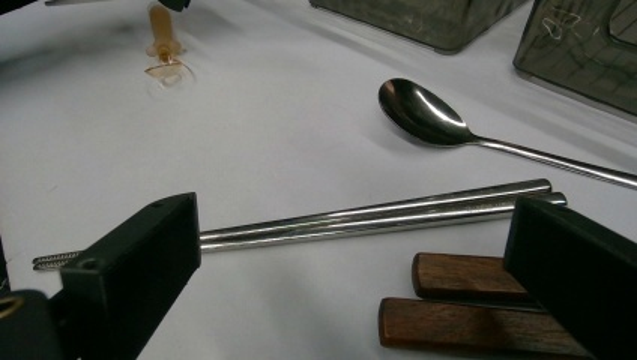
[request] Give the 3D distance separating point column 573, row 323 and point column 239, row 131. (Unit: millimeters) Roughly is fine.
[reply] 174 millimeters
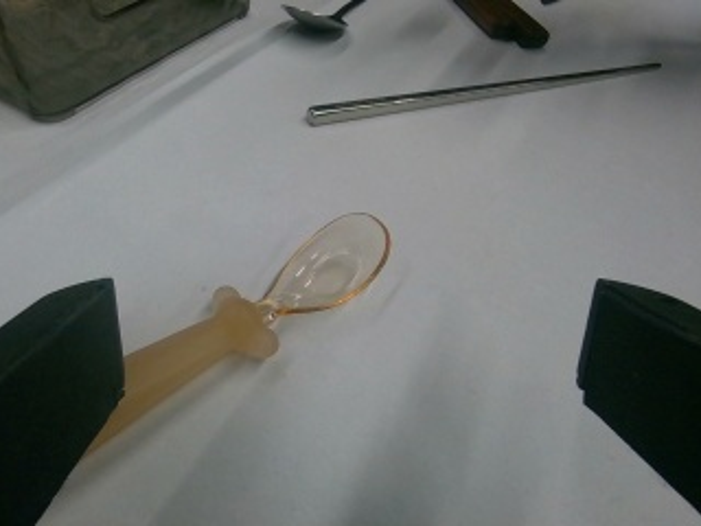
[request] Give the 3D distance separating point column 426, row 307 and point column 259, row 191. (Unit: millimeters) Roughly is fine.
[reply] 79 millimeters
